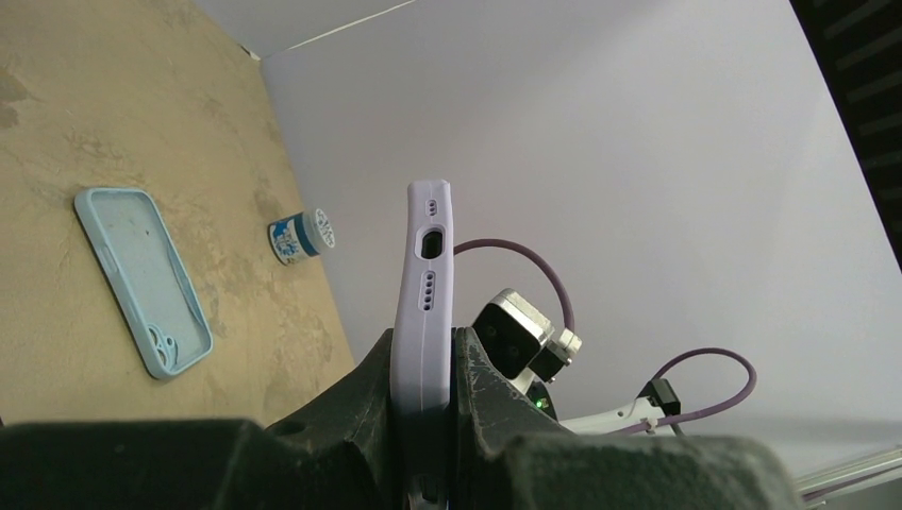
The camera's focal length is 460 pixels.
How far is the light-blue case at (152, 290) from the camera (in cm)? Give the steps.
Actual size ≈ 15.4 cm
Edges: (107, 188), (187, 367)
Size in the image = √((187 − 107)² + (367 − 188)²) = 196 px
Distance from the camera = focal length × actual size ÷ size in the image = 460 × 15.4 ÷ 196 = 36.1 cm
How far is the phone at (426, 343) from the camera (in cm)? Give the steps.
Actual size ≈ 1.2 cm
Edges: (392, 343), (449, 344)
Size in the image = √((449 − 392)² + (344 − 343)²) = 57 px
Distance from the camera = focal length × actual size ÷ size in the image = 460 × 1.2 ÷ 57 = 9.7 cm
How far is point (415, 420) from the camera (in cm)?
8.9
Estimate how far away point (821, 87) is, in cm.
75.8
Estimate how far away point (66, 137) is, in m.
0.336
